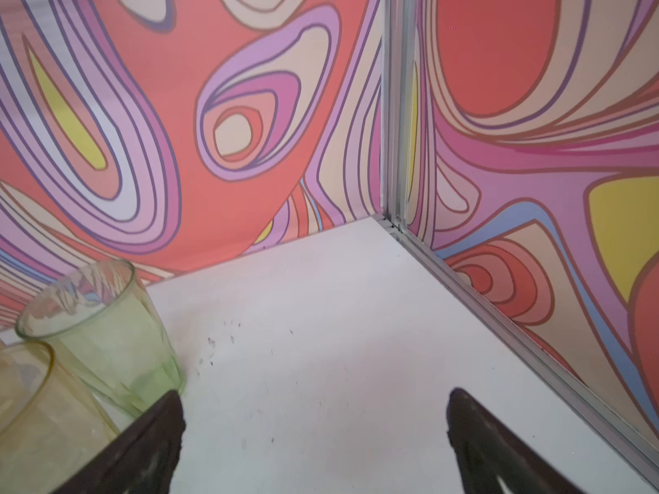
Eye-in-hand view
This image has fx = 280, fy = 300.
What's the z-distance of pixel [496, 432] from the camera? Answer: 7.5 cm
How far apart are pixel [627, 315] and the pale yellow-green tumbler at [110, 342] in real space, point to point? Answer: 41.4 cm
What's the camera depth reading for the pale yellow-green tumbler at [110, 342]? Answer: 19.8 cm
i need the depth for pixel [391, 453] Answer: 23.0 cm
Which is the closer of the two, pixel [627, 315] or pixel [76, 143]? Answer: pixel [627, 315]
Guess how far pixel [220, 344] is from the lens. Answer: 32.8 cm
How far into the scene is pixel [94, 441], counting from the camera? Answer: 16.9 cm
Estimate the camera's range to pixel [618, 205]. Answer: 23.3 cm
